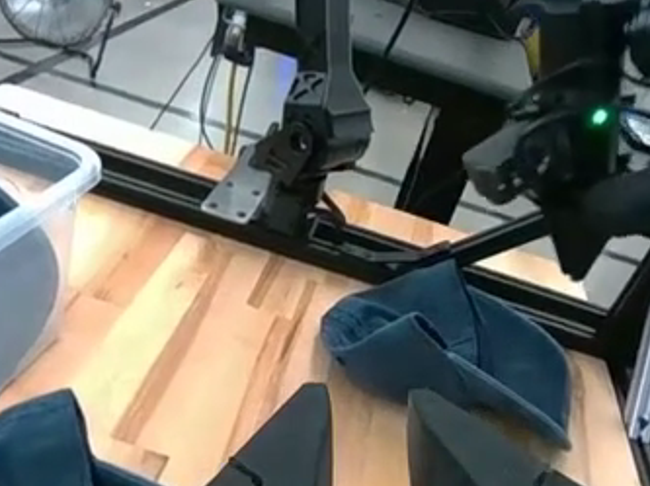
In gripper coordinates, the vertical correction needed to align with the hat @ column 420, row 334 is 122 millimetres down.
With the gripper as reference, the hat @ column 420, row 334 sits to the right.
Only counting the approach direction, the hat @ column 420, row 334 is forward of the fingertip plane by 329 millimetres.
